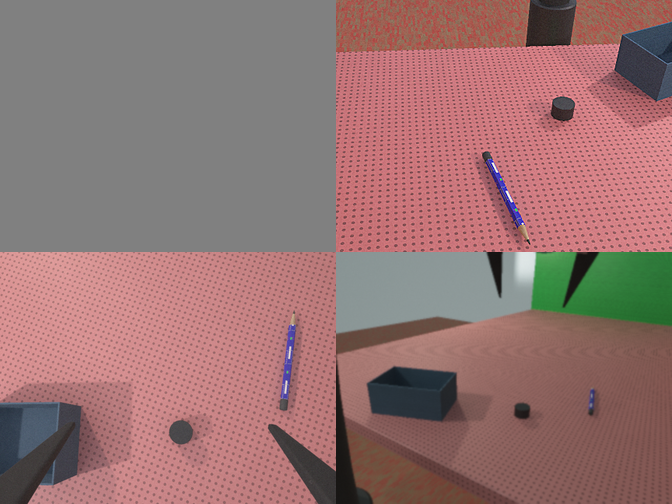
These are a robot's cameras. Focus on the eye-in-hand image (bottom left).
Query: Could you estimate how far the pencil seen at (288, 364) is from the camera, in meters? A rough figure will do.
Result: roughly 0.35 meters
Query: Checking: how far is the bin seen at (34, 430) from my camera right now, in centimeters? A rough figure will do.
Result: roughly 37 centimeters
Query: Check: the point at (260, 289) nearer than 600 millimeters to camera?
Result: yes
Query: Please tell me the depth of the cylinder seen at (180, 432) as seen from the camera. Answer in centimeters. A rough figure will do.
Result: roughly 34 centimeters
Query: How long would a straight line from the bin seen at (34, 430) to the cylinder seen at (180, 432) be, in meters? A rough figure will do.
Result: roughly 0.22 meters
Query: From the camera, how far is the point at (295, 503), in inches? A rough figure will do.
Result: roughly 13 inches
